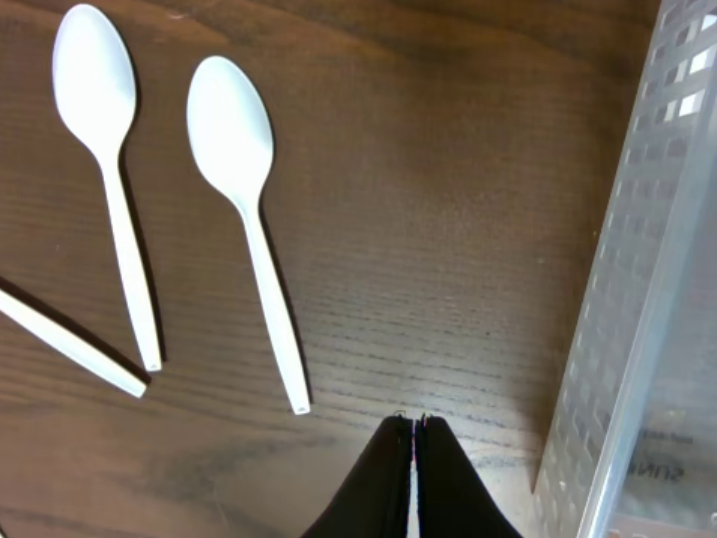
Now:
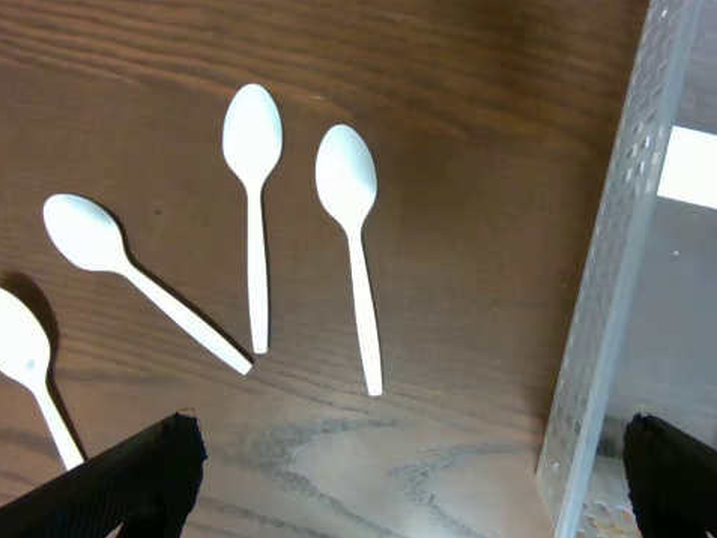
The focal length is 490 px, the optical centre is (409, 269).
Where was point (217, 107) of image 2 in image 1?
[39, 43]
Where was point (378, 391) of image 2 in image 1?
[304, 408]
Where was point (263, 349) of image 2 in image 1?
[157, 365]
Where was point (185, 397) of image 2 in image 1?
[77, 425]
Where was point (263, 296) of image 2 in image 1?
[148, 300]
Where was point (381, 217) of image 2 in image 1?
[284, 183]
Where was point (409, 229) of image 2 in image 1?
[325, 198]
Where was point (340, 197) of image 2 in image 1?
[225, 163]
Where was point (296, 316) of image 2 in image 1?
[193, 321]
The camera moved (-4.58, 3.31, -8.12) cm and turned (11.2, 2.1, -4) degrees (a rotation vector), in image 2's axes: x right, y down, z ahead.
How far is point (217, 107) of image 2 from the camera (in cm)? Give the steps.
Match in image 1: (39, 43)
Lens distortion: small
With the camera's turn undone = (39, 43) rotated by (-11.2, -2.1, 4) degrees = (51, 122)
Disparity in x = 51 - 217 = -166 px
Pixels from centre = 51 - 409 = -358 px
Depth = (focal length * move right - pixels from centre * move ahead) / disparity = (490 * (-4.58) - (-358) * (-8.12)) / (-166) = (-2244.2 - 2906.96) / (-166) = -5151.16 / (-166) = 31.0 cm
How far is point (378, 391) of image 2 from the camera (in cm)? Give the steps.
Match in image 1: (304, 408)
Lens distortion: small
With the camera's turn undone = (304, 408) rotated by (-11.2, -2.1, 4) degrees = (262, 512)
Disparity in y = 512 - 391 = 121 px
Pixels from centre = 512 - 269 = 243 px
Depth = (focal length * move down - pixels from centre * move ahead) / disparity = (490 * 3.31 - 243 * (-8.12)) / 121 = (1621.9 - (-1973.16)) / 121 = 3595.06 / 121 = 29.7 cm
